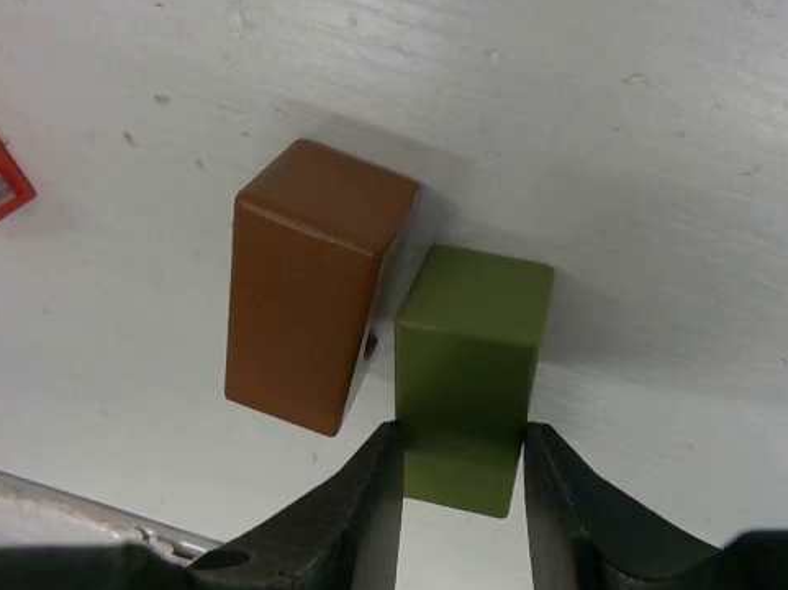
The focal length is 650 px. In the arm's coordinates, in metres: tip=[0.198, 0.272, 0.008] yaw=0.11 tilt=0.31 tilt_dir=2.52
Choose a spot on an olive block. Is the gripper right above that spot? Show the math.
Olive block: pixel (470, 353)
Going straight down, the gripper lands at: (469, 422)
Error right in the image ≈ 0.003 m
Error up in the image ≈ 0.025 m
Image right, in the arm's axes = (cos(yaw), sin(yaw)) = (cos(0.11), sin(0.11)) = (0.994, 0.110)
Image up, in the arm's axes = (-sin(yaw), cos(yaw)) = (-0.110, 0.994)
Move = error right * image right + error up * image up = 0.003 * (0.994, 0.110) + 0.025 * (-0.110, 0.994) = (0.000, 0.025) m
Goal = tip + move = (0.198, 0.272) + (0.000, 0.025) = (0.198, 0.297) m
Distance to move = sqrt(0.000^2 + 0.025^2) = 0.025 m
Lined up (within 0.02 m)? 0.025 >= 0.02, so no
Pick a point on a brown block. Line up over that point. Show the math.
Brown block: pixel (312, 284)
Going straight down, the gripper lands at: (469, 422)
Error right in the image ≈ -0.030 m
Error up in the image ≈ 0.036 m
Image right, in the arm's axes = (cos(yaw), sin(yaw)) = (cos(0.11), sin(0.11)) = (0.994, 0.110)
Image up, in the arm's axes = (-sin(yaw), cos(yaw)) = (-0.110, 0.994)
Move = error right * image right + error up * image up = -0.030 * (0.994, 0.110) + 0.036 * (-0.110, 0.994) = (-0.034, 0.032) m
Goal = tip + move = (0.198, 0.272) + (-0.034, 0.032) = (0.164, 0.304) m
Distance to move = sqrt((-0.034)^2 + 0.032^2) = 0.047 m
Lined up already (within 0.02 m)? 0.047 >= 0.02, so no
